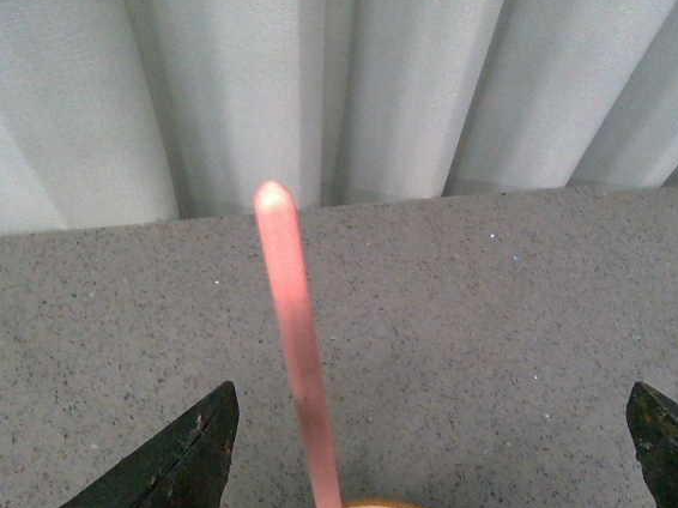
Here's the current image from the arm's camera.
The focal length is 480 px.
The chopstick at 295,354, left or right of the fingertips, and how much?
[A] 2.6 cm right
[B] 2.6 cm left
[B] 2.6 cm left

